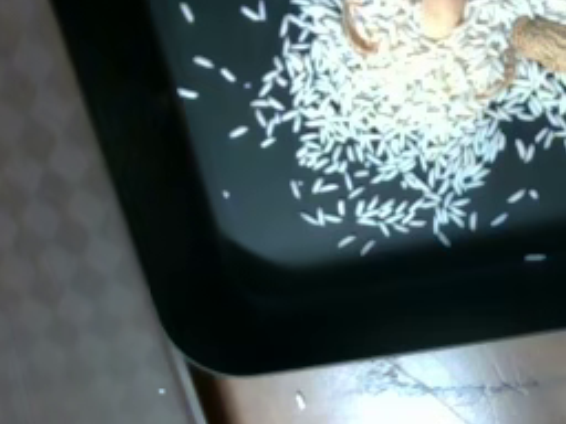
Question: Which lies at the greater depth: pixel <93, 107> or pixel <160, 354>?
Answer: pixel <160, 354>

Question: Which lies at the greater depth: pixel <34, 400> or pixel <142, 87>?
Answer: pixel <34, 400>

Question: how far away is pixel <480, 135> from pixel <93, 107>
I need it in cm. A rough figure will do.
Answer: ~12 centimeters

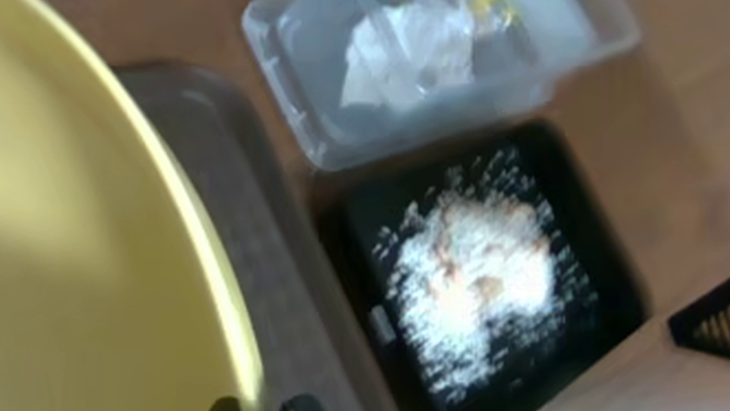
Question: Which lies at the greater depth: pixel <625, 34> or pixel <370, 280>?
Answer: pixel <625, 34>

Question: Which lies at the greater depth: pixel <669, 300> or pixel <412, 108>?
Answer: pixel <669, 300>

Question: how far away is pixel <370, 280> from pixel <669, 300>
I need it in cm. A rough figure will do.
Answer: ~39 centimeters

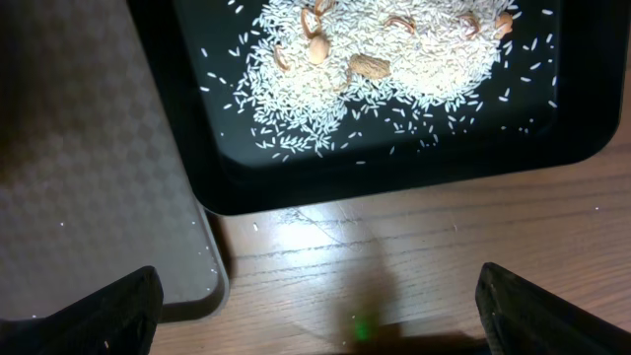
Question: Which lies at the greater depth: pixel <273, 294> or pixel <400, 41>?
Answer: pixel <273, 294>

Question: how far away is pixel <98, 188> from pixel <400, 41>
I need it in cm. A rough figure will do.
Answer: ~27 centimeters

